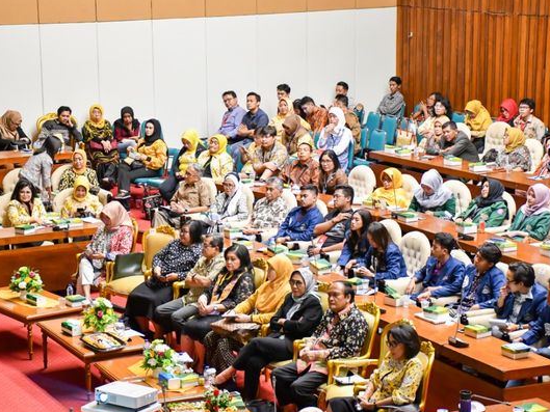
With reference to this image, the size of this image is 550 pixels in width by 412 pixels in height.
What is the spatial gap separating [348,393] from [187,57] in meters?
9.87

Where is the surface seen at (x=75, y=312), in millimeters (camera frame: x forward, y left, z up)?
(9101, 1658, -890)

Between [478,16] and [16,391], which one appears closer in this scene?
[16,391]

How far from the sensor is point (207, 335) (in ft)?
28.1

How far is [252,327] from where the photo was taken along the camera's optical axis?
27.2 ft

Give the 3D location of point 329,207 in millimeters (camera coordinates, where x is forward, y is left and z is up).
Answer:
(10997, -537, -10)

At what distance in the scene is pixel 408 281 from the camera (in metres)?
9.06

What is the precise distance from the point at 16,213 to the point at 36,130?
4350mm

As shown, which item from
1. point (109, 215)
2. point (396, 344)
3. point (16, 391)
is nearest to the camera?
point (396, 344)

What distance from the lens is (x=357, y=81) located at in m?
17.6

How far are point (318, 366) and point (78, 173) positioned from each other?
5.79 m

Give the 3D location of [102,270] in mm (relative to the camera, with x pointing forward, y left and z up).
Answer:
(10317, 1623, -606)

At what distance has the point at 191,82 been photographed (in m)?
16.3

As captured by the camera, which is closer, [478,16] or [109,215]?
[109,215]

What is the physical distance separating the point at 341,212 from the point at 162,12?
6643 mm

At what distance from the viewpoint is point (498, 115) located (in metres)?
15.8

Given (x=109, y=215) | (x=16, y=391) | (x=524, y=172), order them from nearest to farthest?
(x=16, y=391), (x=109, y=215), (x=524, y=172)

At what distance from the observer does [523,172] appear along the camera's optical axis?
40.2 feet

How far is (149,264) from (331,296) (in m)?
2.84

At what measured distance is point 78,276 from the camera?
404 inches

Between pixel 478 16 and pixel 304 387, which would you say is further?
pixel 478 16

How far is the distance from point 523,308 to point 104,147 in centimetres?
789

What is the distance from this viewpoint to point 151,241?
9978mm
